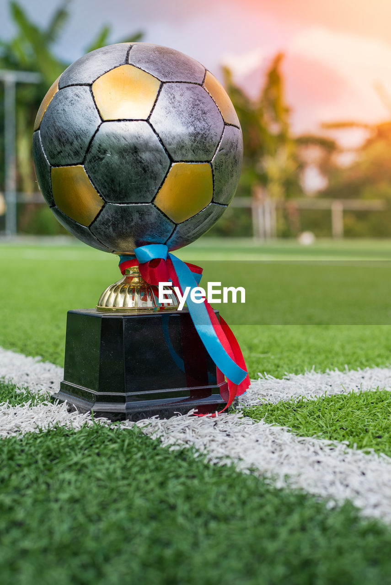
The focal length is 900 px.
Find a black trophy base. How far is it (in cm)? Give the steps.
Position in the image: (137, 367)
Edge pixels: (65, 354), (223, 379)
Apparent span = √((223 - 65)² + (379 - 354)²) = 160 px
True span ≈ 16.1 cm
Depth = focal length · true span / apparent span = 900 · 16.1 / 160 = 90.6 cm
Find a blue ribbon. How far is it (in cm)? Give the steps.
Position in the image: (195, 309)
Edge pixels: (152, 244), (239, 383)
Apparent span = √((239 - 152)² + (383 - 244)²) = 164 px
True span ≈ 16.5 cm
Depth = focal length · true span / apparent span = 900 · 16.5 / 164 = 90.5 cm
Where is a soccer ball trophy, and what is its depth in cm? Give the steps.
Position in the image: (141, 209)
Edge pixels: (129, 45), (152, 414)
Apparent span = √((152 - 129)² + (414 - 45)²) = 370 px
True span ≈ 36.9 cm
Depth = focal length · true span / apparent span = 900 · 36.9 / 370 = 89.8 cm
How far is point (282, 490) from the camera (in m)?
0.73
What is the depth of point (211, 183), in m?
0.90
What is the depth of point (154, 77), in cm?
87.4
